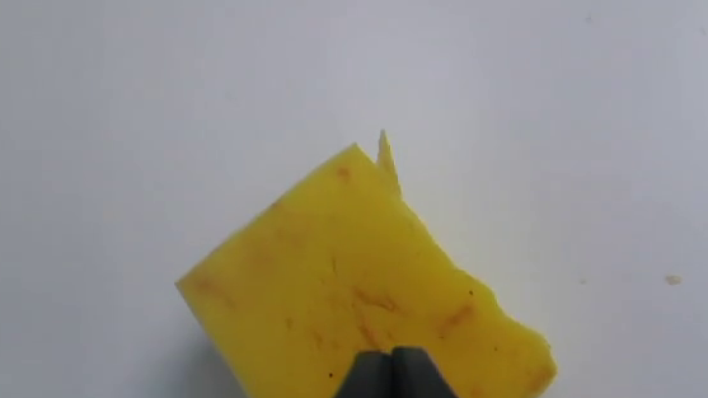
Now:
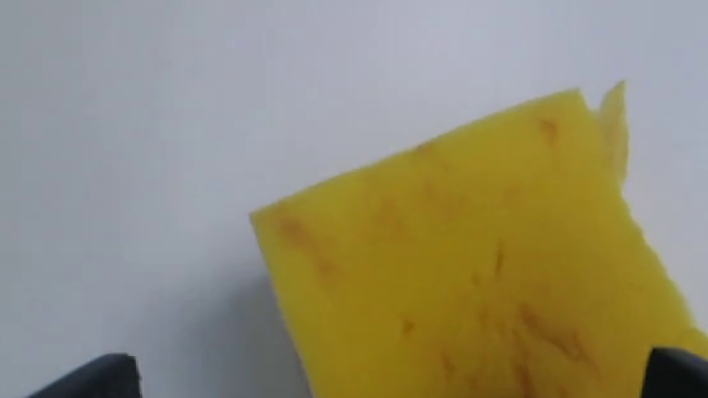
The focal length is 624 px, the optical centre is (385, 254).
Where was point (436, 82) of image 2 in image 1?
[305, 160]
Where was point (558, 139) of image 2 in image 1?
[351, 178]
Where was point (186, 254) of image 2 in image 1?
[165, 332]
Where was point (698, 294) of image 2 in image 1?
[515, 249]
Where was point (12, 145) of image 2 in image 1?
[30, 294]
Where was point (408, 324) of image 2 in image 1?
[288, 321]
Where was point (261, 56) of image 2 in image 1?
[183, 180]
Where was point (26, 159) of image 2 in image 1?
[42, 300]
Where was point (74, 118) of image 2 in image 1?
[68, 262]
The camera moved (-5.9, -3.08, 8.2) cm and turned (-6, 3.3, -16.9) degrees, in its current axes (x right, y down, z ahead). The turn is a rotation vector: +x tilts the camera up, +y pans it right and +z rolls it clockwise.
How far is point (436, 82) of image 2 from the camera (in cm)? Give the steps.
In image 1: (305, 160)
Lens distortion: small
Without the rotation = (305, 160) rotated by (6, -3.3, 16.9) degrees = (308, 66)
Disparity in x = 308 - 436 = -128 px
Pixels from centre = 308 - 385 = -77 px
Depth = (focal length * move right - pixels from centre * move ahead) / disparity = (624 * (-5.9) - (-77) * 8.2) / (-128) = (-3681.6 - (-631.4)) / (-128) = -3050.2 / (-128) = 23.8 cm
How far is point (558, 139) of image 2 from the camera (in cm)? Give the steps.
In image 1: (351, 178)
Lens distortion: small
Without the rotation = (351, 178) rotated by (6, -3.3, 16.9) degrees = (348, 99)
Disparity in x = 348 - 558 = -210 px
Pixels from centre = 348 - 385 = -37 px
Depth = (focal length * move right - pixels from centre * move ahead) / disparity = (624 * (-5.9) - (-37) * 8.2) / (-210) = (-3681.6 - (-303.4)) / (-210) = -3378.2 / (-210) = 16.1 cm
